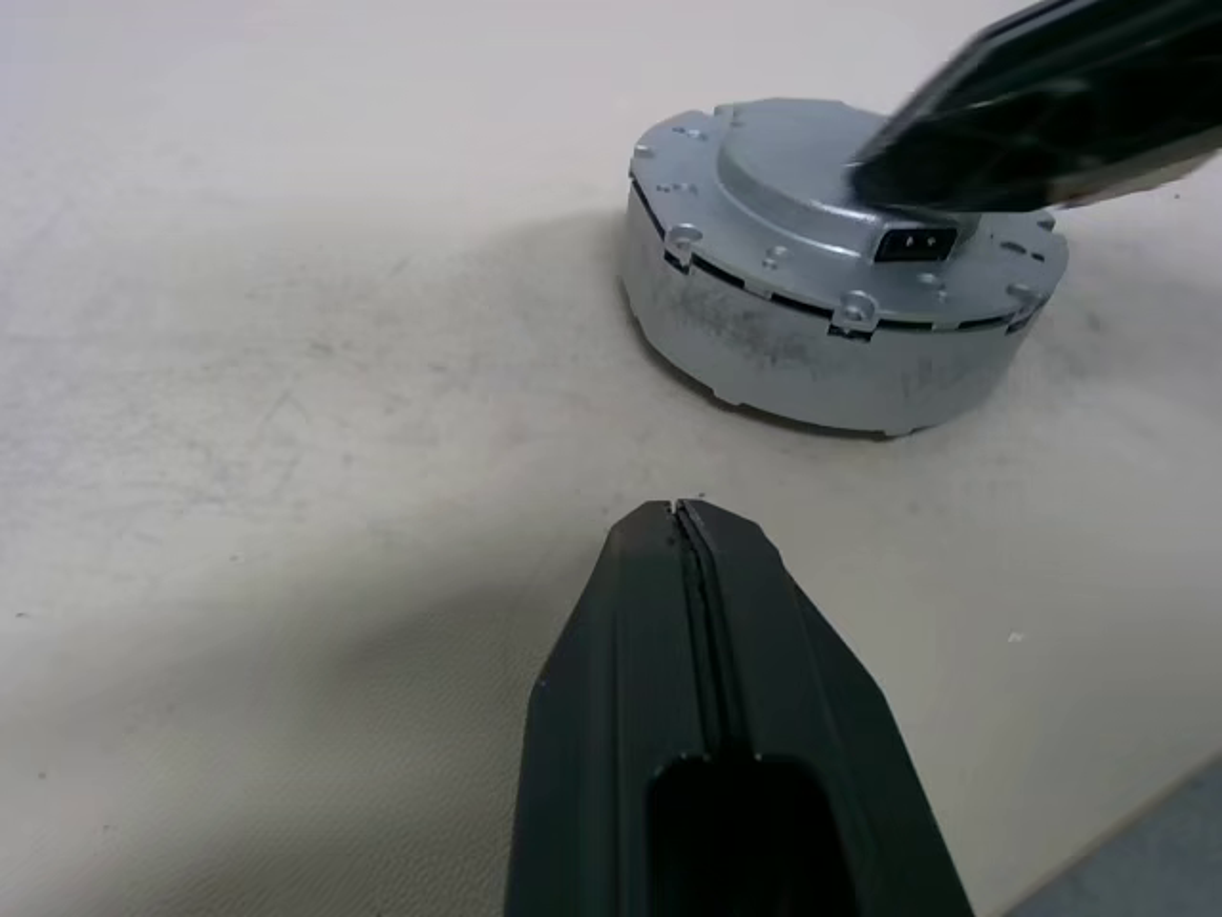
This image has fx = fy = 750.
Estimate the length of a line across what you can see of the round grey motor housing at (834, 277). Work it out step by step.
Real size ≈ 8.8 cm
Edge pixels: (632, 161), (1001, 373)
Apparent size = √((1001 - 632)² + (373 - 161)²) = 426 px
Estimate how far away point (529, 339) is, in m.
0.168
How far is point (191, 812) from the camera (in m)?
0.094
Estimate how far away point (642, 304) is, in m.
0.160
